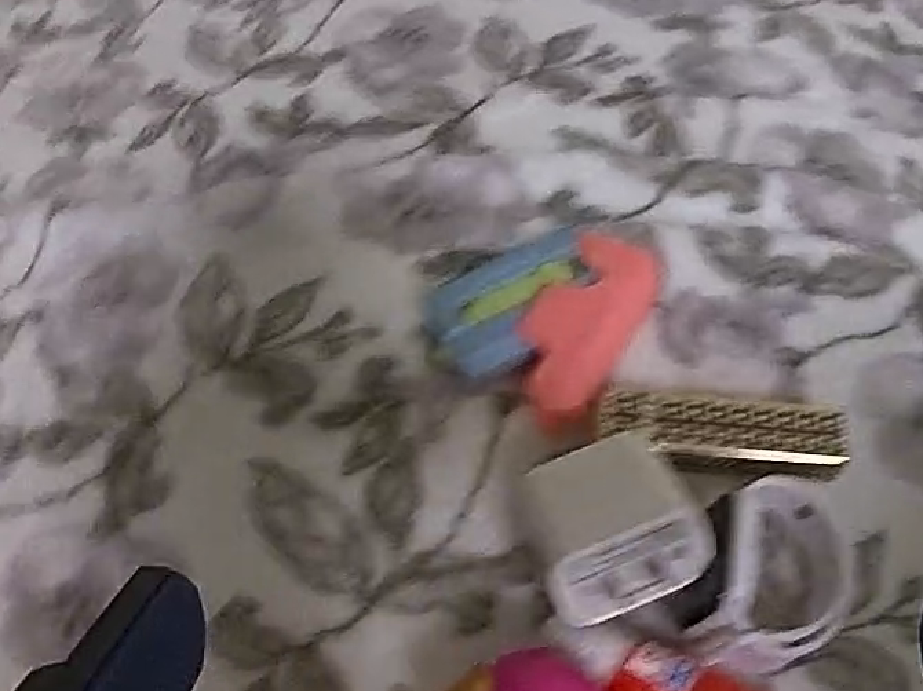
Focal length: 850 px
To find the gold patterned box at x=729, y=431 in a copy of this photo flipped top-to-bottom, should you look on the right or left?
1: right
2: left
1
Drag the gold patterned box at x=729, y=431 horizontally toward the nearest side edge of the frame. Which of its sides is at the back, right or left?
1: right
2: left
2
